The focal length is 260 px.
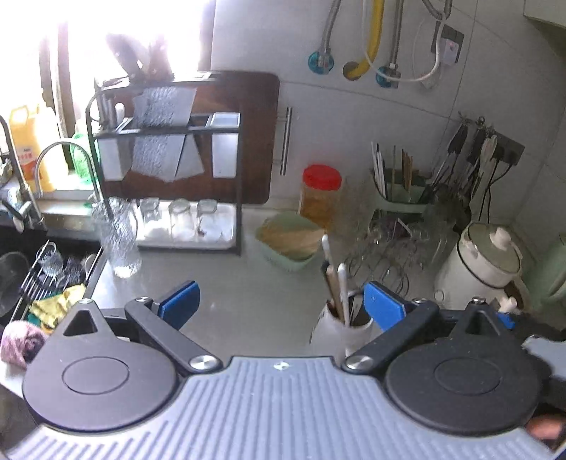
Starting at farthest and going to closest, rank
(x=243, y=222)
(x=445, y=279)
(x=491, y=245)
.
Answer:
1. (x=243, y=222)
2. (x=445, y=279)
3. (x=491, y=245)

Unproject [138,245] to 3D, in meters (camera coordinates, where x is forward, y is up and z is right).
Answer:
(0.556, -0.051, -0.337)

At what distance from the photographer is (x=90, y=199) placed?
0.641 meters

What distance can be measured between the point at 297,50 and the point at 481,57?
0.514 metres

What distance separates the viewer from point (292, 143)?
61.6cm

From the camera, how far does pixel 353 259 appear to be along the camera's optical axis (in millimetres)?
634

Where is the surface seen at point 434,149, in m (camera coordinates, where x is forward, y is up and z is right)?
(0.644, 0.210, 0.428)

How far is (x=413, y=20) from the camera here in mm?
417

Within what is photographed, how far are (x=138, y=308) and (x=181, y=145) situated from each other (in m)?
0.412

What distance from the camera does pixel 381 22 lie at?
1.275 ft

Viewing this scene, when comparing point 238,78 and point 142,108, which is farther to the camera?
point 238,78

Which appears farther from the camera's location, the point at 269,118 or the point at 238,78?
the point at 269,118

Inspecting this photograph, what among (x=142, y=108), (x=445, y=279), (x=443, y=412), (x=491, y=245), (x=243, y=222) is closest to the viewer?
(x=443, y=412)

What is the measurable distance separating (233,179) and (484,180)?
810mm

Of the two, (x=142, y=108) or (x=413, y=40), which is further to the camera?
(x=413, y=40)

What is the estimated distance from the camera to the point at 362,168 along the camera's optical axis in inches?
26.48

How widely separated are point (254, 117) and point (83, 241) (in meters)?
0.551

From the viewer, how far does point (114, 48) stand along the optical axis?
29.0 cm

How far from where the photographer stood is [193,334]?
43.7 centimetres

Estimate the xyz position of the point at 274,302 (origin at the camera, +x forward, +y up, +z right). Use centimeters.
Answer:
(52.1, -15.8, -1.7)

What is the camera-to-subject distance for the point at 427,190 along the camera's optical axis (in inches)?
25.75

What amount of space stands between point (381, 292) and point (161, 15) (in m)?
0.625

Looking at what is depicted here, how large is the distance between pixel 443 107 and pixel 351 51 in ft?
0.974
